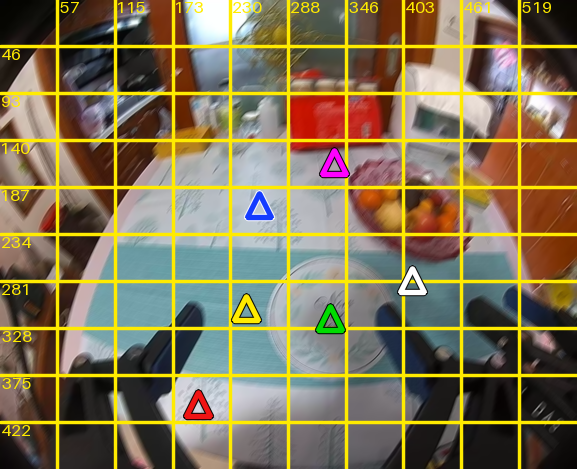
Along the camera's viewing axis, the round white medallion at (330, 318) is 0.32 m out.
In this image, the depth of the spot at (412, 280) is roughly 0.35 m.
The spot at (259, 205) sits 0.46 m from the camera.
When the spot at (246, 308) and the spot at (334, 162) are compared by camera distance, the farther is the spot at (334, 162).
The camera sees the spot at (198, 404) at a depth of 0.24 m.
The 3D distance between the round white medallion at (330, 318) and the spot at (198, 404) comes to 0.25 m.
